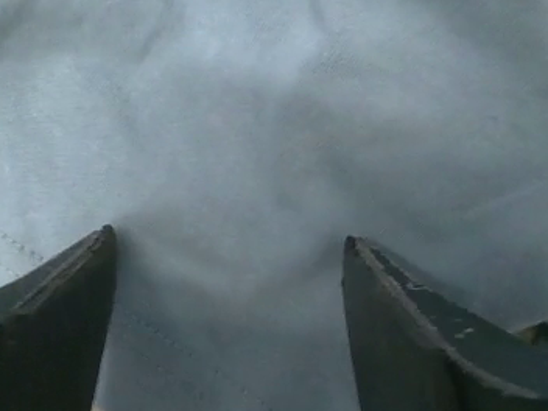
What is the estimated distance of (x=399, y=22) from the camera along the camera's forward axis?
12.7 centimetres

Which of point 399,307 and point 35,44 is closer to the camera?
point 399,307

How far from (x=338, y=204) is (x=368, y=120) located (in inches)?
0.80

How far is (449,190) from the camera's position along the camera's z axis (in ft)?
0.435

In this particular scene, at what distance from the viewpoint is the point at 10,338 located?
88 mm

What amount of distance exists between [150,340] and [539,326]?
3.60 inches

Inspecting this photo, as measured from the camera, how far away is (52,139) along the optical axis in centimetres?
13.9

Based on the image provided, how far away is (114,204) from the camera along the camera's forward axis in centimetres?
14.0

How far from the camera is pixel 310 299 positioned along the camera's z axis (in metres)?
0.143

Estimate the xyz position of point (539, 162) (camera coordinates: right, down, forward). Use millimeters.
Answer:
(56, -9, 130)

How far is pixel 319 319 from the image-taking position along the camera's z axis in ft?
0.474

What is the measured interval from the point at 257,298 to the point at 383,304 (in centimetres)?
4.1

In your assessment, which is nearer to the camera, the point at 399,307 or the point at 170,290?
the point at 399,307

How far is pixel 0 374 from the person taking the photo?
86 mm

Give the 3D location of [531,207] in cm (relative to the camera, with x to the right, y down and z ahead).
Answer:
(5.5, 0.0, 13.3)

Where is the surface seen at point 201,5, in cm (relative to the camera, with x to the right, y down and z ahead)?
(-1.6, -4.4, 13.3)

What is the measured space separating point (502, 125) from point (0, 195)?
11.5 cm

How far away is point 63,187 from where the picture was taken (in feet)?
0.461

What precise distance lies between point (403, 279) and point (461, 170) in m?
0.031

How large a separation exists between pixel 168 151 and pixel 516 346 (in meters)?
0.083
